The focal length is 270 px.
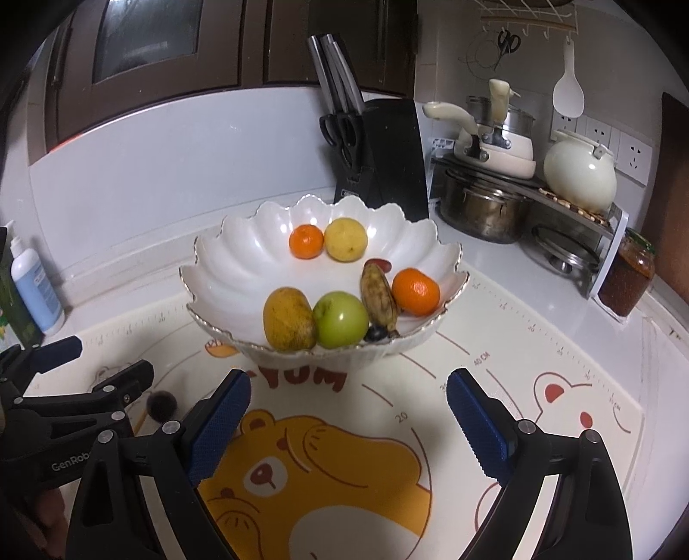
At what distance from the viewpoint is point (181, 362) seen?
0.22 metres

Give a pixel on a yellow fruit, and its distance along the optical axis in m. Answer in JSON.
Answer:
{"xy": [345, 239], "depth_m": 0.314}

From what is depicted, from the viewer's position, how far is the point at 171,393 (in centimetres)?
17.5

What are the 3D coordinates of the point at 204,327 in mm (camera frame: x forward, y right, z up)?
(172, -104, -23)

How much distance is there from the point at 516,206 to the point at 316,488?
0.52 m

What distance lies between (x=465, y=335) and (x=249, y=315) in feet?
0.74

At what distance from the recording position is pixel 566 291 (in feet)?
1.12

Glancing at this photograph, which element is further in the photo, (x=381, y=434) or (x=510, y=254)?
(x=510, y=254)

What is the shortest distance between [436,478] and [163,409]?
8.26 inches

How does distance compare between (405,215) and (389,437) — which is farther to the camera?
(405,215)

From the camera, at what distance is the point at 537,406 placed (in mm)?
186

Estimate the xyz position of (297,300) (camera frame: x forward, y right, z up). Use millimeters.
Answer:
(205, -39, -4)

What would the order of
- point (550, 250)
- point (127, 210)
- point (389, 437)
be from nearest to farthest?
point (389, 437), point (127, 210), point (550, 250)

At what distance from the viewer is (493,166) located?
1.262 feet

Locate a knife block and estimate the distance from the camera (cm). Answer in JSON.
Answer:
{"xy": [387, 155], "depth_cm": 34.3}

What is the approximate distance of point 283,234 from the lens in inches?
13.89

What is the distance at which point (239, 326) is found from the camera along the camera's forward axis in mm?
233

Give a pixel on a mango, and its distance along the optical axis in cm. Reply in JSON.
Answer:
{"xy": [289, 318], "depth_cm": 19.3}

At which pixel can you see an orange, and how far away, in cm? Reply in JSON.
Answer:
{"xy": [415, 292], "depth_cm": 23.1}

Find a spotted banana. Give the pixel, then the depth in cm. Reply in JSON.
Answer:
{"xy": [379, 299], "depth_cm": 24.9}

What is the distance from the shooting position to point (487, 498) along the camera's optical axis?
0.421ft

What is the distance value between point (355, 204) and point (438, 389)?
0.27 meters

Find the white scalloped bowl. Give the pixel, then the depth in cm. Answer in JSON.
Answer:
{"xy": [224, 267], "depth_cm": 28.3}
